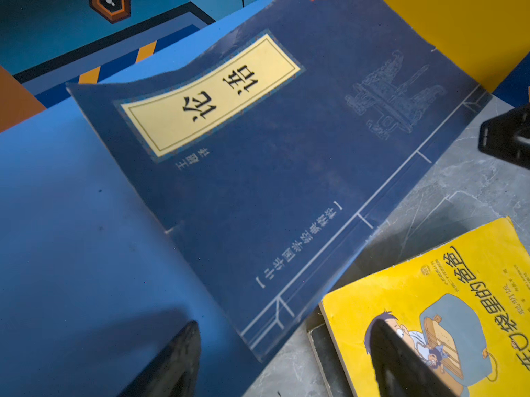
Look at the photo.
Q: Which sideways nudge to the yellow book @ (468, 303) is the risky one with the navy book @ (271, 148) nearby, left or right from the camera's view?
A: left
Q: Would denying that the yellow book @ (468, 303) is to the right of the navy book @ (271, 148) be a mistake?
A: yes
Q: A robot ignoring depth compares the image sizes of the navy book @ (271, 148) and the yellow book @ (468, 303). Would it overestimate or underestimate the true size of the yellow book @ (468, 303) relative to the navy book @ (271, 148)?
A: underestimate
